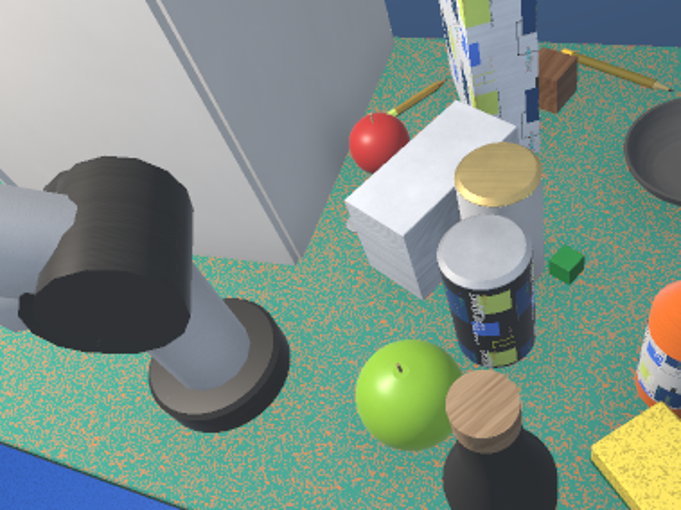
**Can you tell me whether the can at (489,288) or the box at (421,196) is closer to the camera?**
can

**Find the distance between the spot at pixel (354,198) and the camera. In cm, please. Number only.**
53.1

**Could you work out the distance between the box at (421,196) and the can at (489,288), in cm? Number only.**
12.8

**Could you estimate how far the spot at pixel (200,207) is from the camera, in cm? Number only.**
59.8

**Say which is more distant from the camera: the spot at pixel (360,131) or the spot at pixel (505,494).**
spot at pixel (360,131)

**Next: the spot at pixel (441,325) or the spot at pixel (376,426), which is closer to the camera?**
spot at pixel (376,426)

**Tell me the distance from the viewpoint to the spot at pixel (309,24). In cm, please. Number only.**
60.9

